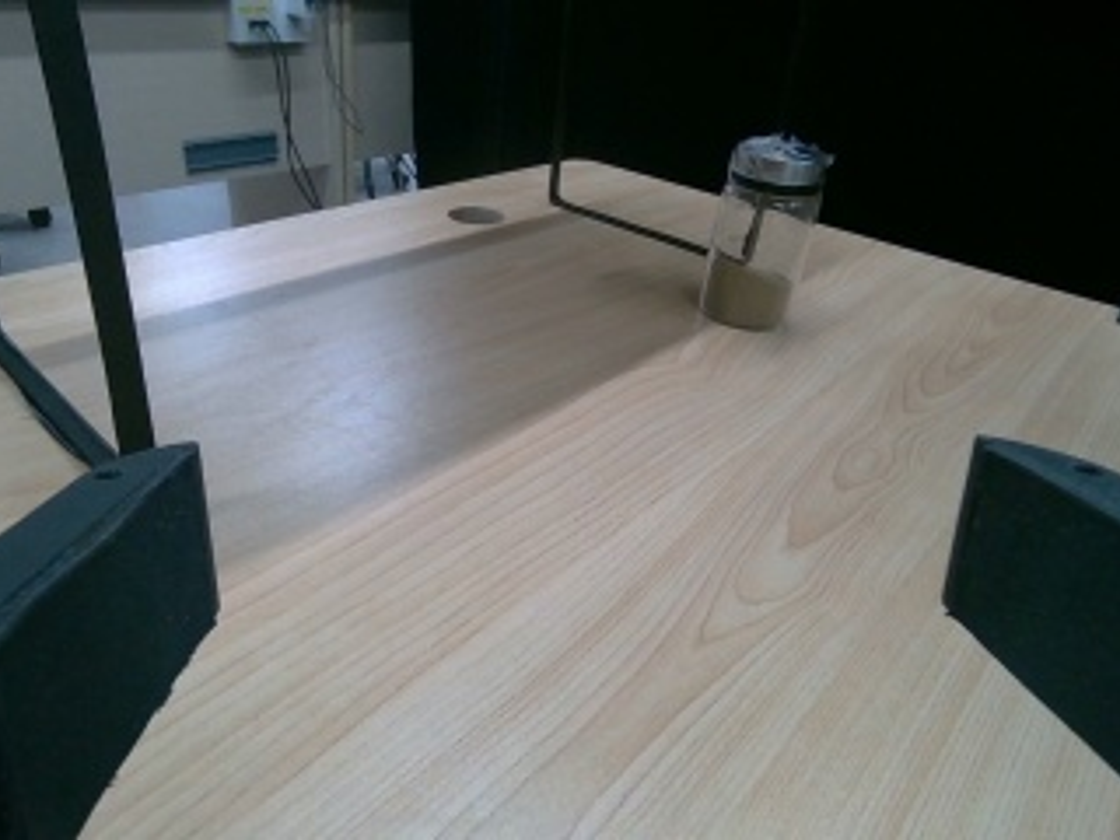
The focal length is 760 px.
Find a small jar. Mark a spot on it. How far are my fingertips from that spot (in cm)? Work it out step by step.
Where the fingertips would meet: at (562, 472), depth ≈ 11.4 cm
Small jar: at (778, 166), depth ≈ 45.7 cm
Forward = object depth - fingertip depth = 45.7 - 11.4 = 34.3 cm
Right of the fingertips ≈ 16.0 cm
Down from the fingertips ≈ -16.2 cm
Distance = sqrt(forward^2 + right^2 + down^2) = sqrt(34.3^2 + 16.0^2 + (-16.2)^2) = 41.2 cm
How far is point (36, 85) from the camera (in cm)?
137.1
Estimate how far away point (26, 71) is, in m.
1.35
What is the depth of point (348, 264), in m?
0.57
